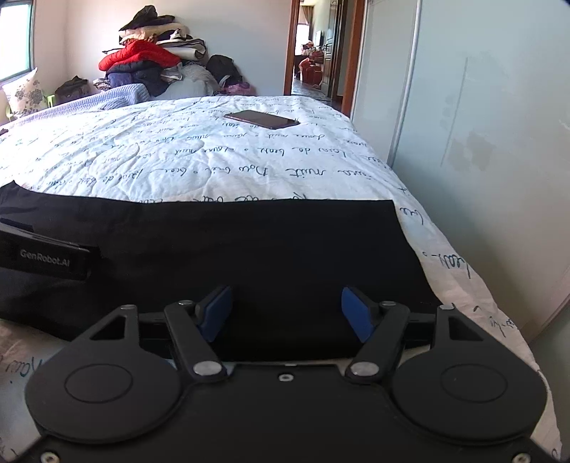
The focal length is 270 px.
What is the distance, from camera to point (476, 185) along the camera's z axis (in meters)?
0.452

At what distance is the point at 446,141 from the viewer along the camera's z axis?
0.545 m

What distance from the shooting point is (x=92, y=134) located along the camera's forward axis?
433mm

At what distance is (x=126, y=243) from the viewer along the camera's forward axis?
0.185m

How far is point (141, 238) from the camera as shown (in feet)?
0.629

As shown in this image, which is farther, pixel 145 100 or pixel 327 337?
pixel 145 100

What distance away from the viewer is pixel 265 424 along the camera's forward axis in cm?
4.1

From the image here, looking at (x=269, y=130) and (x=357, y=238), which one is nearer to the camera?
(x=357, y=238)

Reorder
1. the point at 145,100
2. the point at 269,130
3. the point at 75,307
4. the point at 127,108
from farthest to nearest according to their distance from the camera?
the point at 145,100 → the point at 127,108 → the point at 269,130 → the point at 75,307

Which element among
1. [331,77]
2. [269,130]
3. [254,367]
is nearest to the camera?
[254,367]

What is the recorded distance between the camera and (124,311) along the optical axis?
0.253 feet

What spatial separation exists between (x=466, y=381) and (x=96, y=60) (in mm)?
3309

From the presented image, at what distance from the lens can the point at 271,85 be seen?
2.328 meters

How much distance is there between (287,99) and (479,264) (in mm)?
623

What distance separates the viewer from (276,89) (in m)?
2.362

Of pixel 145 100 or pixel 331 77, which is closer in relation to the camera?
pixel 145 100

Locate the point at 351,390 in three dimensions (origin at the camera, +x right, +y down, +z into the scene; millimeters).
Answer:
(14, 35, 50)

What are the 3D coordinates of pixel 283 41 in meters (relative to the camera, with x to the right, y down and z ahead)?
(-0.038, -1.795, 2.054)

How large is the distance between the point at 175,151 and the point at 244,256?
238 mm

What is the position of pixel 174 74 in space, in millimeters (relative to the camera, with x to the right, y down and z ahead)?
(-914, -1263, 1741)

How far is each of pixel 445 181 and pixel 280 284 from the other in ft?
1.907

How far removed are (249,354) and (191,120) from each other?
470mm

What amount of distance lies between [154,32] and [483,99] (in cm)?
233.6
